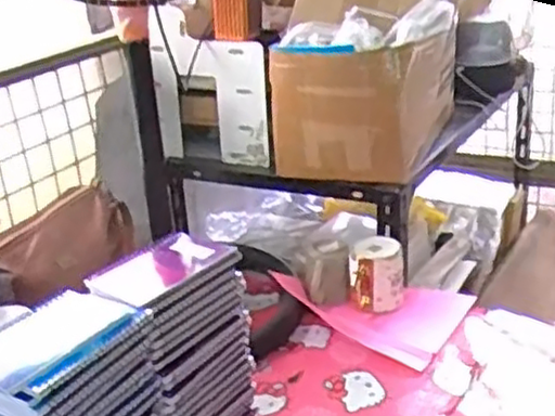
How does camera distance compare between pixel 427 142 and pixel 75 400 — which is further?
pixel 427 142

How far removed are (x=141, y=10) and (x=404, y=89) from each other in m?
0.41

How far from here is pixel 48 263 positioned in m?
1.18

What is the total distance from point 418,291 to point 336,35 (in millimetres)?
420

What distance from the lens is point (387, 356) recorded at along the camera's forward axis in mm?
1083

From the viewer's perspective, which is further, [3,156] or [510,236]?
[510,236]

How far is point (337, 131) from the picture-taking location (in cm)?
120.1

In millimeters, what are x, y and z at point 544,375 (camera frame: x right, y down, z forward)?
(338, 212, 998)

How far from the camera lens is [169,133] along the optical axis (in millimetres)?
1348

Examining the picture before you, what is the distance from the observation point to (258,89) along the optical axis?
1306 millimetres

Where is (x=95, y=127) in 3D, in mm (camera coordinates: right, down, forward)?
(-311, -138, 1337)

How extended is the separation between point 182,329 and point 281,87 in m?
0.59

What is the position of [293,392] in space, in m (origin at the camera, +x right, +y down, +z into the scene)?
(0.021, 0.243, 1.030)

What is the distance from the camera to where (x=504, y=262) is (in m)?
1.77

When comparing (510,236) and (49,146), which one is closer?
(49,146)

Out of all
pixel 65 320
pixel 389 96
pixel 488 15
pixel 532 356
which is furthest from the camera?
pixel 488 15

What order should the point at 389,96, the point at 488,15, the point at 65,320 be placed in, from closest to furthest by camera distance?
the point at 65,320, the point at 389,96, the point at 488,15

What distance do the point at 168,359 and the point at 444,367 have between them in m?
0.46

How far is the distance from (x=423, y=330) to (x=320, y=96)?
1.235ft

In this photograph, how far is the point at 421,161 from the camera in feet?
4.17

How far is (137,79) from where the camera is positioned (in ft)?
3.48

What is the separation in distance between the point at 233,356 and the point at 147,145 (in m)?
0.42

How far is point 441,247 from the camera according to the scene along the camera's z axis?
144.5cm
